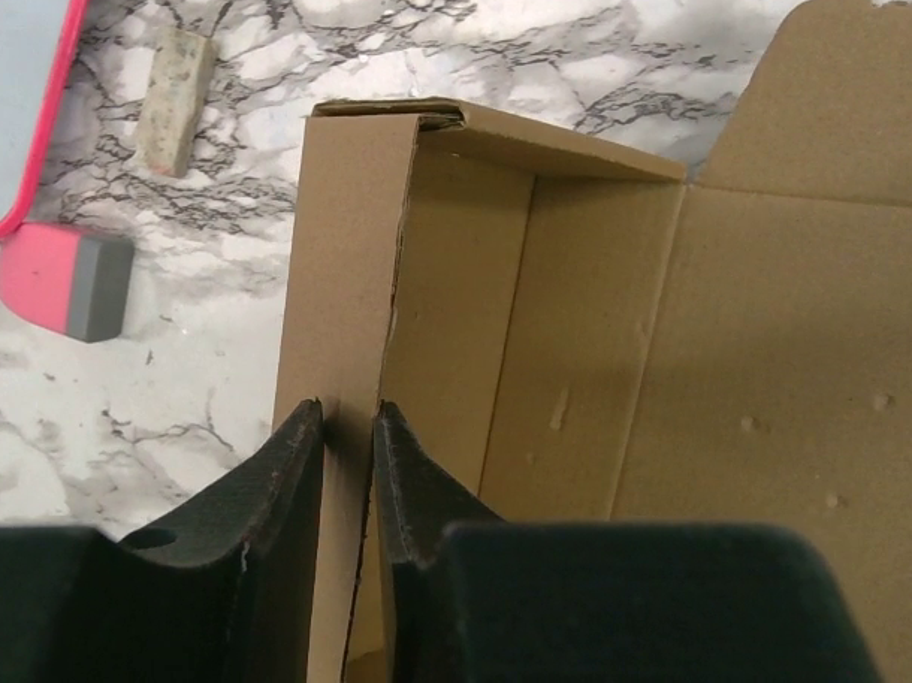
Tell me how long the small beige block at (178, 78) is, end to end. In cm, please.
5.4 cm
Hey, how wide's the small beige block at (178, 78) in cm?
2.2 cm
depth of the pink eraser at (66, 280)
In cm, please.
25.7 cm
